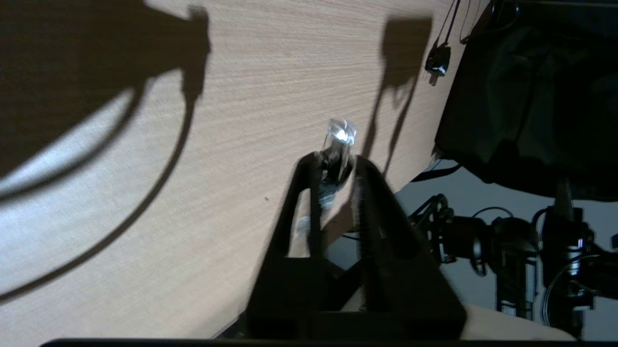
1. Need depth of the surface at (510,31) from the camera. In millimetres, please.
536
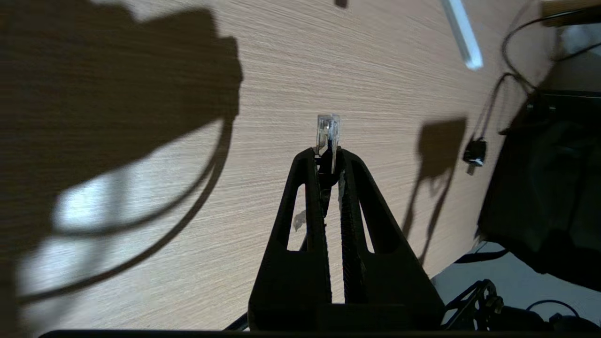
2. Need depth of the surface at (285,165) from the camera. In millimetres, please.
247
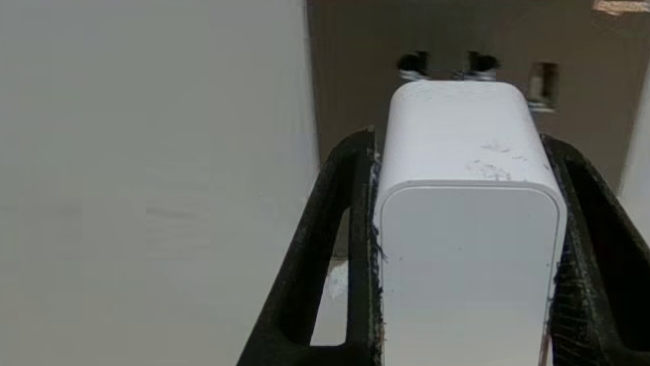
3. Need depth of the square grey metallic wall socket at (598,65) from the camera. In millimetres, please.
167
